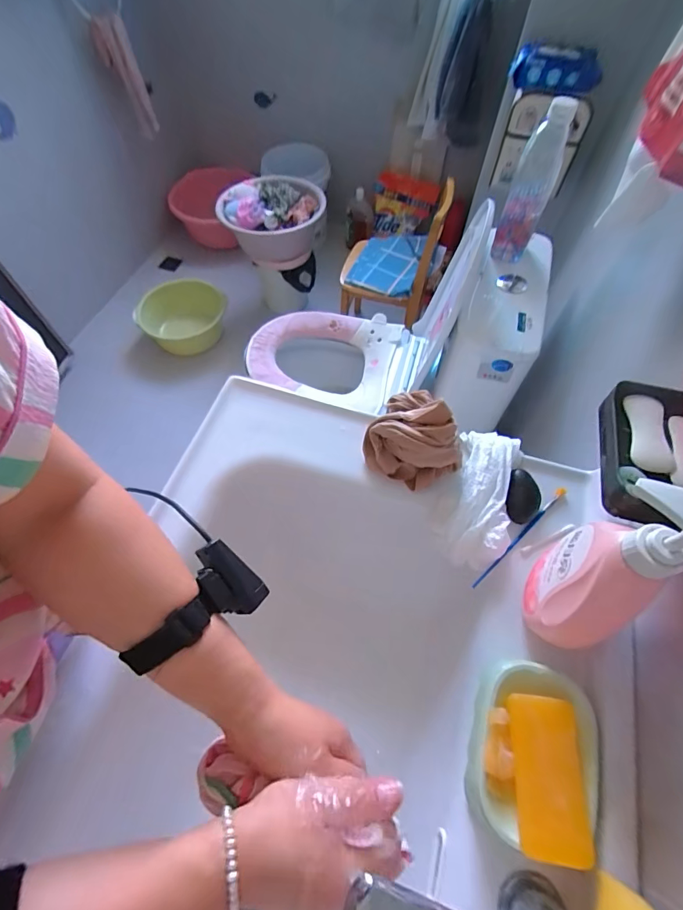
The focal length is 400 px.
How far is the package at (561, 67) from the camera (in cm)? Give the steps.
Endpoints: (510, 66), (602, 73)
Physical size ≈ 19.6 cm
Apparent size = sqrt((602 - 510)^2 + (73 - 66)^2) = 92 px
Distance from the camera = focal length * physical size / apparent size = 400 * 19.6 / 92 = 85.2 cm
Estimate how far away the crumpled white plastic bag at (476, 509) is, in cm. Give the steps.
Endpoints: (488, 432), (470, 569)
Physical size ≈ 15.8 cm
Apparent size = sqrt((488 - 470)^2 + (569 - 432)^2) = 138 px
Distance from the camera = focal length * physical size / apparent size = 400 * 15.8 / 138 = 45.8 cm
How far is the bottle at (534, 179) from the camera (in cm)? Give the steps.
Endpoints: (562, 96), (506, 264)
Physical size ≈ 31.7 cm
Apparent size = sqrt((562 - 506)^2 + (264 - 96)^2) = 177 px
Distance from the camera = focal length * physical size / apparent size = 400 * 31.7 / 177 = 71.6 cm
